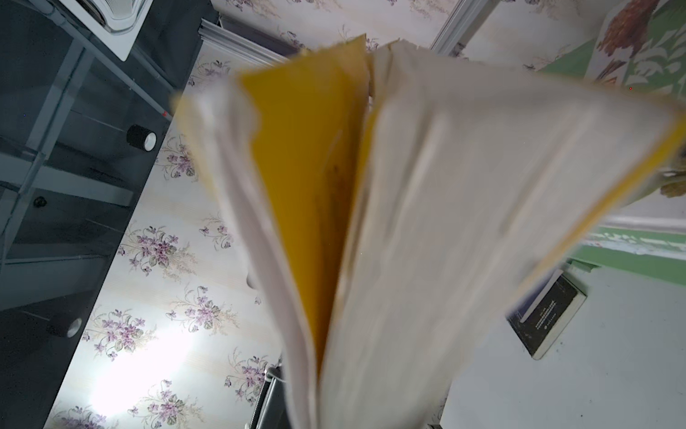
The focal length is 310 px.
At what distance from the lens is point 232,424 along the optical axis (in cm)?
79.0

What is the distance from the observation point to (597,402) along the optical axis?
17.50 inches

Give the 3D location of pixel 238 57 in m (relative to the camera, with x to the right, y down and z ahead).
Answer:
(-0.287, -0.399, 0.858)

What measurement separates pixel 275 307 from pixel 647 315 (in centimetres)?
58.3

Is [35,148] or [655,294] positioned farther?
[35,148]

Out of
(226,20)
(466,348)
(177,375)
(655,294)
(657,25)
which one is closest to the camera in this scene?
(466,348)

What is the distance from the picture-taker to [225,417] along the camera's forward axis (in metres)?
0.788

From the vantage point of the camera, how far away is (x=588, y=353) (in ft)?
1.582

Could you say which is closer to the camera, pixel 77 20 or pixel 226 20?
pixel 226 20

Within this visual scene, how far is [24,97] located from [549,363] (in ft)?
10.358

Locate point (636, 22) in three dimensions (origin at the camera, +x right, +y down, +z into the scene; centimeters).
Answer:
(21.8, -13.2, 22.8)

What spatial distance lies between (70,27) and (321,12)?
1.919 metres

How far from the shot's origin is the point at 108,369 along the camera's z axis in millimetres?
756

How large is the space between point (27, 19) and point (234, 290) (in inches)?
105.77

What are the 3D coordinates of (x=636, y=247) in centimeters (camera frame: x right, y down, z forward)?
(18.9, 2.0, 19.4)

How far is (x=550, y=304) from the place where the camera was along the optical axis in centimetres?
58.3

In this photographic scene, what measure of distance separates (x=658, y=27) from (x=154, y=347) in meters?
1.001

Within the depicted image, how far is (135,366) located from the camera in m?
0.767

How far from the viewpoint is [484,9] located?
1.810 ft

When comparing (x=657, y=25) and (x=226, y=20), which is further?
(x=226, y=20)

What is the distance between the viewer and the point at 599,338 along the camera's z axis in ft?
1.560

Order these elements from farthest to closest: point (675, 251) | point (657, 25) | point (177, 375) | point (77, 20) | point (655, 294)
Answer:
point (77, 20) → point (177, 375) → point (655, 294) → point (657, 25) → point (675, 251)

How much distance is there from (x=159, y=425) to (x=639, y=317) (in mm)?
1018
